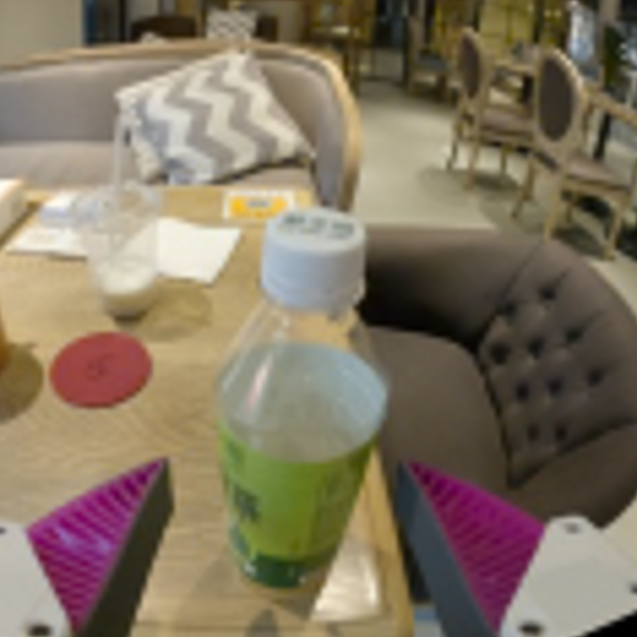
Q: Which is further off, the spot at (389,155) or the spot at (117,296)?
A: The spot at (389,155), it's more distant.
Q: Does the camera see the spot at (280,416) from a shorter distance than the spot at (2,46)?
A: Yes
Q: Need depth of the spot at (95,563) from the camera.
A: 8.6 cm, roughly.
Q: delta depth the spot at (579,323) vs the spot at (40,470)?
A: It's 33.9 cm farther away.
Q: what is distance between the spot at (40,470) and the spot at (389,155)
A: Roughly 319.5 cm in a straight line.
